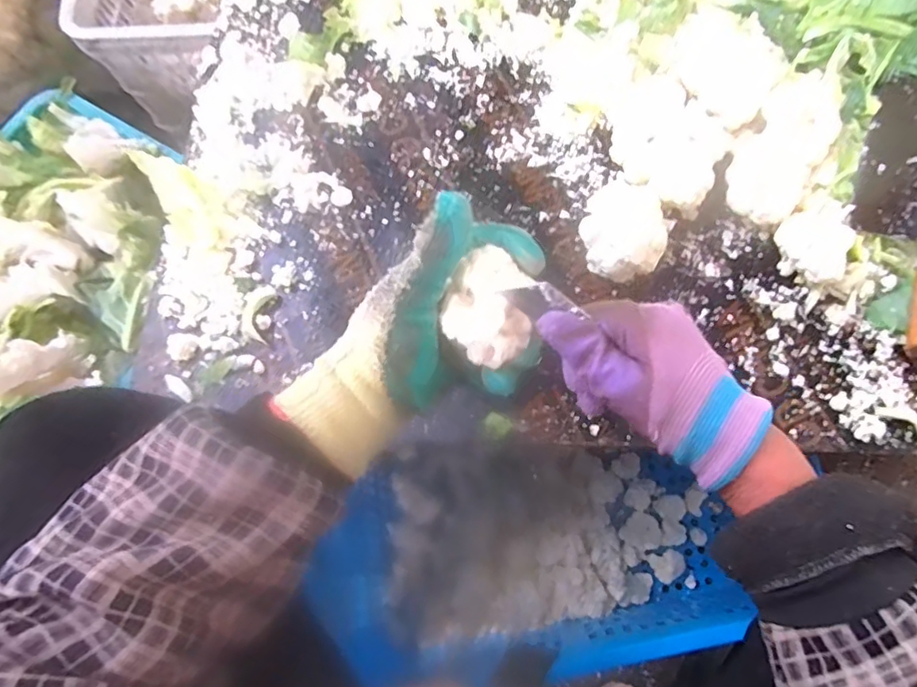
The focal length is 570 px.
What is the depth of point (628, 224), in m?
0.465
